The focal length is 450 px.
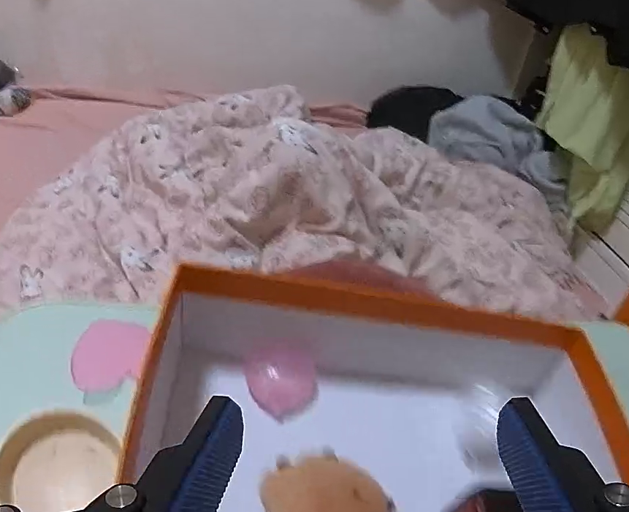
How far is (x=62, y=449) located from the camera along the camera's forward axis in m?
0.196

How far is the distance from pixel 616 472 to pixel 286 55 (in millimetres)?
1311

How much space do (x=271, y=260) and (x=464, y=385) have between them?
0.340 metres

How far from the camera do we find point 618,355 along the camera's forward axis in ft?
1.111

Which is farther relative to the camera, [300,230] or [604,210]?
[604,210]

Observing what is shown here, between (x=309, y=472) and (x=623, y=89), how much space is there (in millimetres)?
1065

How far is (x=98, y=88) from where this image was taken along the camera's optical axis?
1202 mm

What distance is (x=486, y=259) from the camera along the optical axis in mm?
777

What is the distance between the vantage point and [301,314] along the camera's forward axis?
0.771ft

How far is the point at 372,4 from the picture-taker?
1.182 meters

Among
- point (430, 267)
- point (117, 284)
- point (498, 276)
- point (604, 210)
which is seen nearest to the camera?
point (117, 284)

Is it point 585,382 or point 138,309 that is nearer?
point 585,382

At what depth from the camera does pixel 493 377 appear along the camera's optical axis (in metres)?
0.265

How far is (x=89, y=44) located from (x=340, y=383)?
1.328 meters

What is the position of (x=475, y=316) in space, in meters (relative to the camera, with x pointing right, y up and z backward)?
(0.089, -0.033, -0.237)

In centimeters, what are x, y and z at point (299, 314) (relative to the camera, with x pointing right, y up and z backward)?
(-0.8, -3.1, -23.5)

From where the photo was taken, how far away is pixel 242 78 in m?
1.277

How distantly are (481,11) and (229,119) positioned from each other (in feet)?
2.834

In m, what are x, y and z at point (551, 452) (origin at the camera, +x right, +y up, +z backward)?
(0.050, -0.041, -0.079)

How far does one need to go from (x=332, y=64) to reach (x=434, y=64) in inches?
12.86

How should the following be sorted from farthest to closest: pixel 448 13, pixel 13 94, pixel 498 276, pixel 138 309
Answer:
pixel 448 13 > pixel 13 94 > pixel 498 276 > pixel 138 309

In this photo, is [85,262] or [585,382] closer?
[585,382]

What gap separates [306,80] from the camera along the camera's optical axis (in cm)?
130.5
